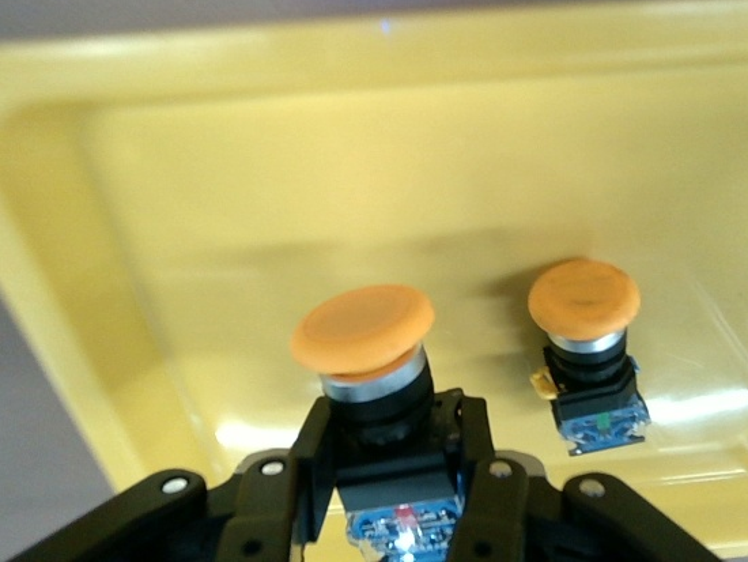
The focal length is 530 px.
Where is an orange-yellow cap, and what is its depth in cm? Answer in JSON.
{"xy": [581, 300], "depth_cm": 19.0}
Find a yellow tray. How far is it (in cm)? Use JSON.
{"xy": [204, 181], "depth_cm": 18.2}
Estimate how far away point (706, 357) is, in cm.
23.7
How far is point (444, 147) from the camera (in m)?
0.182
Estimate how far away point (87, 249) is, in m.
0.178
